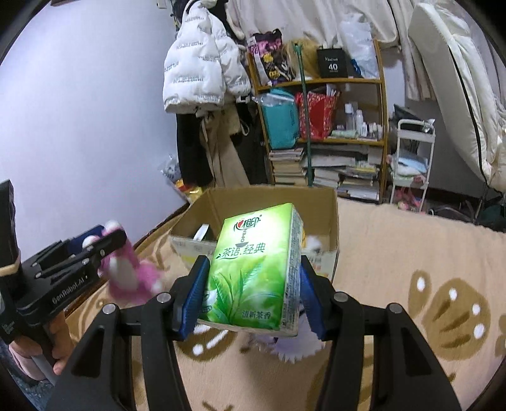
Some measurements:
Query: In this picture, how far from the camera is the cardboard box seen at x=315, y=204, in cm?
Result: Approx. 33.0 cm.
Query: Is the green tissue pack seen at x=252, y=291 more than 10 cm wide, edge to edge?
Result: No.
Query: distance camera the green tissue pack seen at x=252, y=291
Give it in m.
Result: Approx. 0.087 m.
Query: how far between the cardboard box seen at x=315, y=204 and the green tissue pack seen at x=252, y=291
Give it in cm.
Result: Approx. 27.2 cm.
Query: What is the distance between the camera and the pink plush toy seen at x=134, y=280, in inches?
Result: Approx. 6.8 in.
